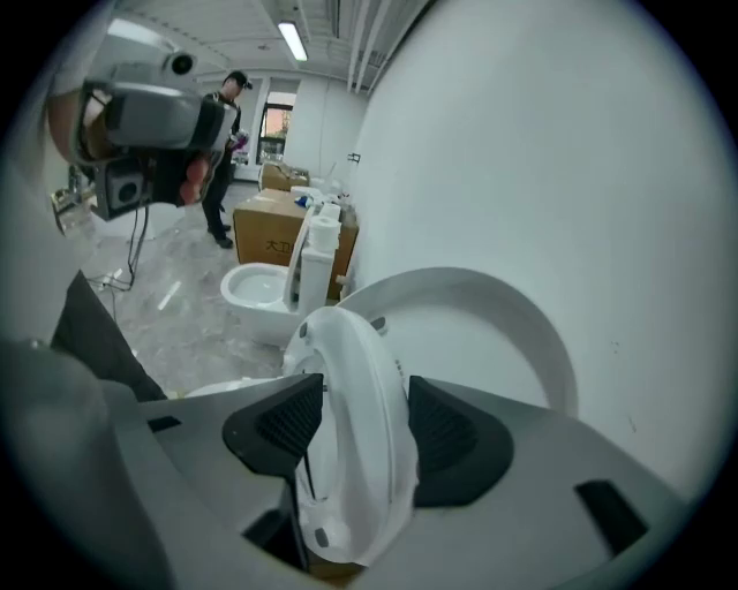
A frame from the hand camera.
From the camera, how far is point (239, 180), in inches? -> about 136.4 inches
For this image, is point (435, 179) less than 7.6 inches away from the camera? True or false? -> false
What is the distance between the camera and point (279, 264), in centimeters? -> about 119.8 centimeters
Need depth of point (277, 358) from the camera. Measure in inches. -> about 38.1 inches
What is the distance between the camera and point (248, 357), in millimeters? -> about 910 millimeters
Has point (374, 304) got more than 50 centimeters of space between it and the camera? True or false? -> false
